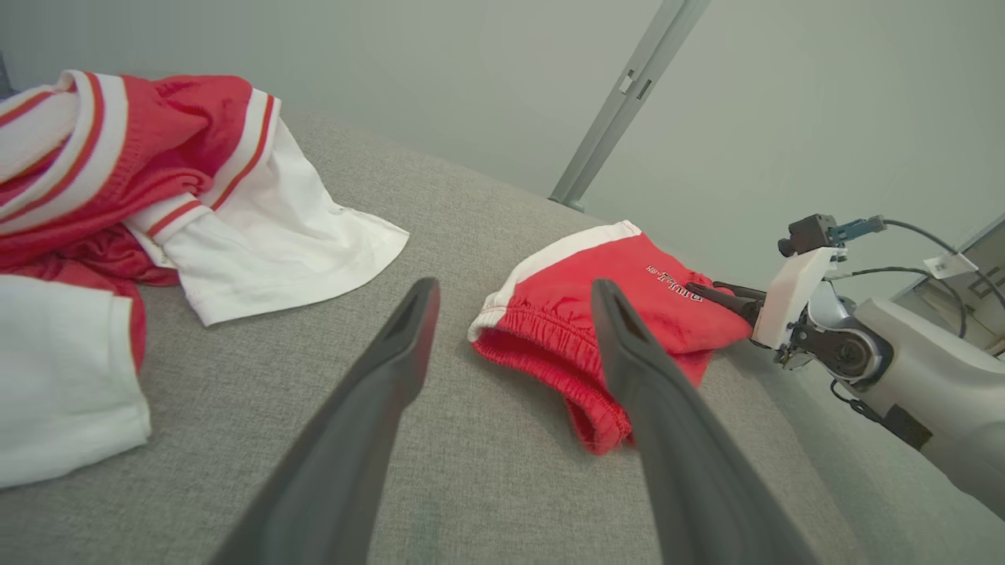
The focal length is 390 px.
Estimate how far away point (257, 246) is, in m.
0.21
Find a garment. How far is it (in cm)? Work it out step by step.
Pixel: (162, 189)
Endpoints: (130, 77), (230, 319)
Size in the image = sqrt((230 - 130)**2 + (319 - 77)**2) = 262 px
Physical size ~ 11.9 cm
Distance = focal length * physical size / size in the image = 390 * 11.9 / 262 = 17.7 cm
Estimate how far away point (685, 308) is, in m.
0.31
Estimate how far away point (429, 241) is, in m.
0.29
